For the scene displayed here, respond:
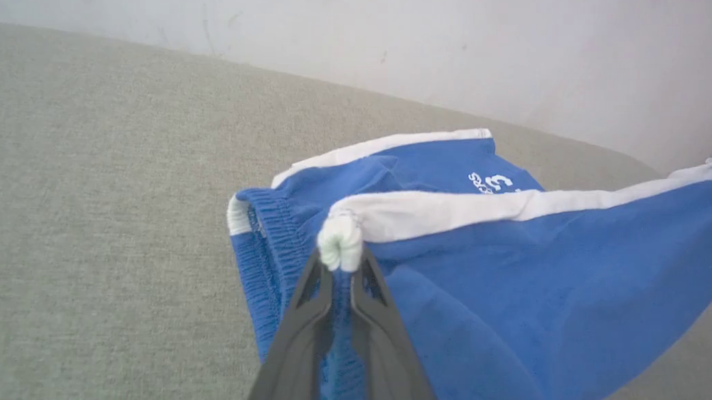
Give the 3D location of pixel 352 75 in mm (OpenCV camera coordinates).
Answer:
(-7, -202, 557)

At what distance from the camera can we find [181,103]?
0.898 ft

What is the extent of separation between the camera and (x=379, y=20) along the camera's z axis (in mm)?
499

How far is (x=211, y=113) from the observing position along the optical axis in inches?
10.76

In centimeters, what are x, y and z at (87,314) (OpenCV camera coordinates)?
(-12.3, 5.3, 14.9)

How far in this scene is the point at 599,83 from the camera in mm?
650

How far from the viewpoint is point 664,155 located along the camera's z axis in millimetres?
855

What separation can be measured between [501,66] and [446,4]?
159 mm

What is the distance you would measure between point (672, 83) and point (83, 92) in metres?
0.966

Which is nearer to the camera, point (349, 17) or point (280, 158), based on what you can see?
point (280, 158)

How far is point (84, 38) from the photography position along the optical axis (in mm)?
314

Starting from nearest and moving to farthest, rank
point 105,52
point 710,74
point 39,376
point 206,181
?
point 39,376
point 206,181
point 105,52
point 710,74

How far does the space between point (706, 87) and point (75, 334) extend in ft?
3.543

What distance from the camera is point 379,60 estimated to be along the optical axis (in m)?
0.546

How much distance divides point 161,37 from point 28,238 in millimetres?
405

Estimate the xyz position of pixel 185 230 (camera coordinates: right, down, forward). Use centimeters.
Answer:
(-9.7, 1.7, 19.0)

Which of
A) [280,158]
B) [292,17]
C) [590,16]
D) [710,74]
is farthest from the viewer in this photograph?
[710,74]

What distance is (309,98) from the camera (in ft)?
1.144

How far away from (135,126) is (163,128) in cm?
1.8

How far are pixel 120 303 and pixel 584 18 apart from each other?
2.307ft

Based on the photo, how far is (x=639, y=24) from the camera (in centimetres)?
56.6

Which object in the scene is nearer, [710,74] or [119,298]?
[119,298]

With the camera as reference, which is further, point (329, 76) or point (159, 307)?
point (329, 76)
